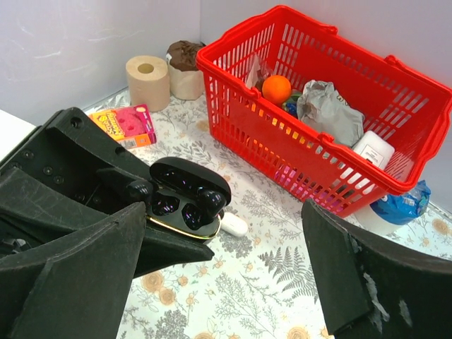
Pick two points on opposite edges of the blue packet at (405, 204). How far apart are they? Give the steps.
Real size ≈ 10.6 cm
Endpoints: (381, 217), (430, 192)
Size in pixels = √((430 - 381)² + (217 - 192)²) = 55 px
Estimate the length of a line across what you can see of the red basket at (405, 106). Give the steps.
Real size ≈ 44.0 cm
Endpoints: (205, 47), (421, 171)
Size in pixels = √((421 - 205)² + (171 - 47)²) = 249 px
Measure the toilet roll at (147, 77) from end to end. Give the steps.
Real size ≈ 14.1 cm
Endpoints: (145, 55), (152, 111)
Size in pixels = √((152 - 145)² + (111 - 55)²) = 56 px
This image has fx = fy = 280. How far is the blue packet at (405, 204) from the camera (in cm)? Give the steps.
Depth = focal length × real size / size in pixels = 280 × 10.6 / 55 = 54.0 cm
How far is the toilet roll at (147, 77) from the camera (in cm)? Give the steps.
Depth = focal length × real size / size in pixels = 280 × 14.1 / 56 = 70.5 cm
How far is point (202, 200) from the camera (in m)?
0.166
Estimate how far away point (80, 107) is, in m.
0.783
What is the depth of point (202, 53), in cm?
53.3
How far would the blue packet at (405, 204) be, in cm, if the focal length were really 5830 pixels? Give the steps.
Depth = focal length × real size / size in pixels = 5830 × 10.6 / 55 = 1123.6 cm
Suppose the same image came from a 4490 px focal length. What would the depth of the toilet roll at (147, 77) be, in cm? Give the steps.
Depth = focal length × real size / size in pixels = 4490 × 14.1 / 56 = 1130.5 cm
